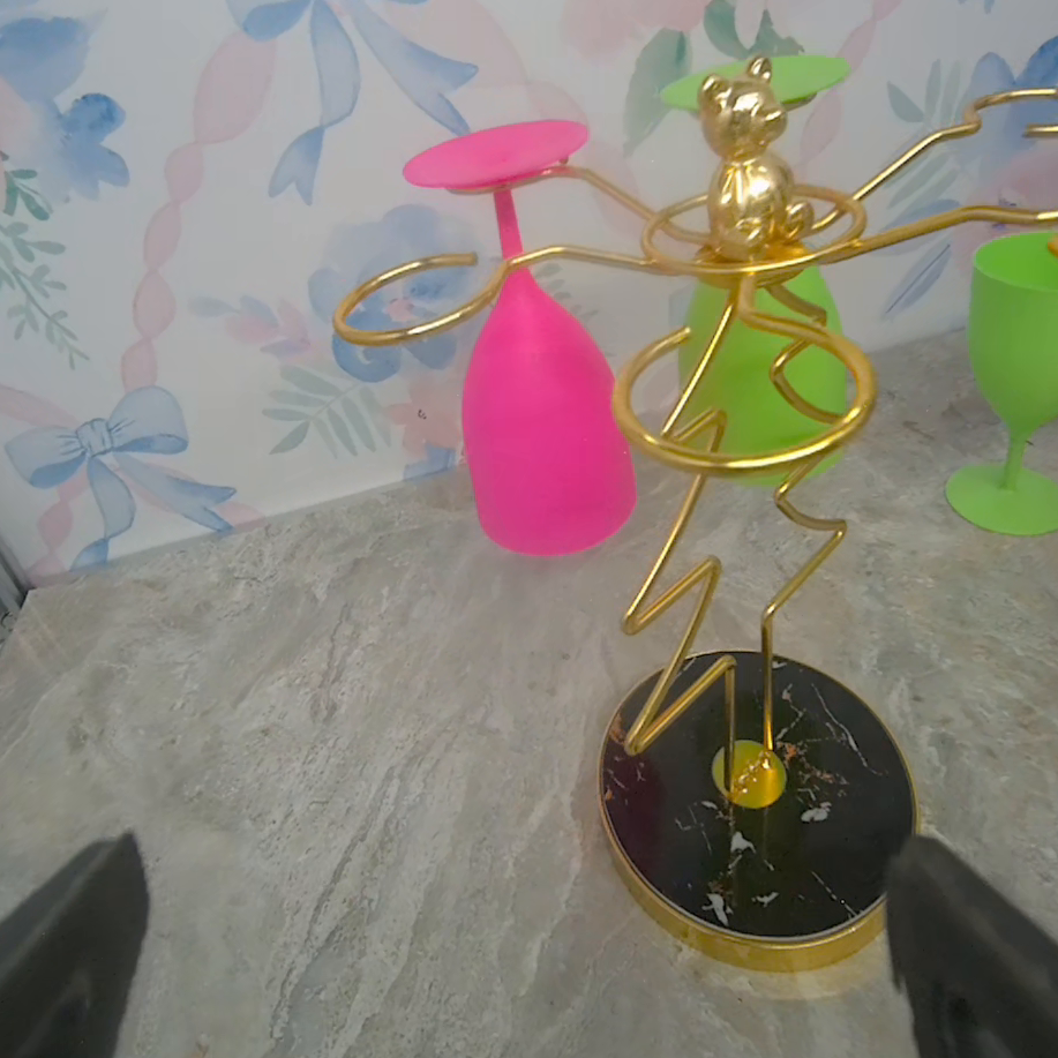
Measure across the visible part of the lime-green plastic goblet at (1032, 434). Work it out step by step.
Physical span ≈ 17.1 cm
Edges: (1019, 534), (1056, 258)
Span in pixels = √((1056 - 1019)² + (534 - 258)²) = 278 px
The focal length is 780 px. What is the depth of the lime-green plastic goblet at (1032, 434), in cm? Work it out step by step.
Distance from the camera = focal length · physical span / span in pixels = 780 · 17.1 / 278 = 48.0 cm
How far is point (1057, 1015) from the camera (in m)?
0.066
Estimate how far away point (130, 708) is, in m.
0.530
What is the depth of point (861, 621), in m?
0.482
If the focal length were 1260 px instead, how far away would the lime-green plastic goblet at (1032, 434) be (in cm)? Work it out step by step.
Distance from the camera = focal length · physical span / span in pixels = 1260 · 17.1 / 278 = 77.5 cm
